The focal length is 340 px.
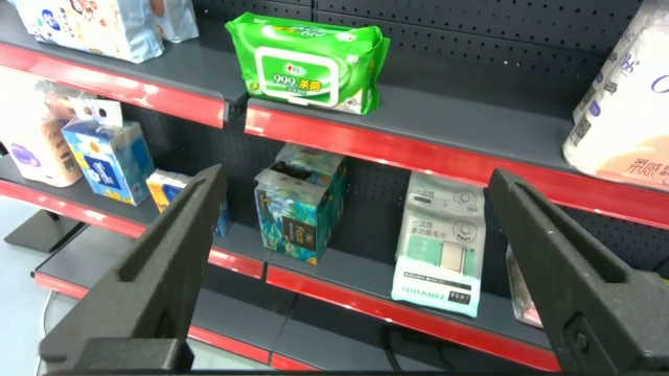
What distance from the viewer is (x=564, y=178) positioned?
41.5 centimetres

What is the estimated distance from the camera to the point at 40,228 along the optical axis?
127.6cm

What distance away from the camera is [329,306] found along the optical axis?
1026 millimetres

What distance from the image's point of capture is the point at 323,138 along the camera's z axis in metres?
0.47

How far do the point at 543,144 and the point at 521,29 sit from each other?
0.25 meters

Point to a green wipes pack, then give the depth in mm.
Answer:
(308,61), 423 mm

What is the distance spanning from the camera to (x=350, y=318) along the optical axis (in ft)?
3.31

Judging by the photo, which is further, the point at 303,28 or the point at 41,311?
the point at 41,311

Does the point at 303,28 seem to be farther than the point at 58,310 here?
No

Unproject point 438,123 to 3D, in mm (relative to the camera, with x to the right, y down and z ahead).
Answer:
(137, -95, 471)

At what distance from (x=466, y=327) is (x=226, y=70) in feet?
2.08

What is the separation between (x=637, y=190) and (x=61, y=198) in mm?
1086

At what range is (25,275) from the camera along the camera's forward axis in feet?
3.83

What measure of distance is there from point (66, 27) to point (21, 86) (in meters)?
0.35

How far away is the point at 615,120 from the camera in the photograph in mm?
374

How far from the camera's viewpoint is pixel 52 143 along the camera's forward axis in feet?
2.57

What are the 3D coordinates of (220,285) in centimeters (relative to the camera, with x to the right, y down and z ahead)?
(-35.7, 28.0, 104.3)
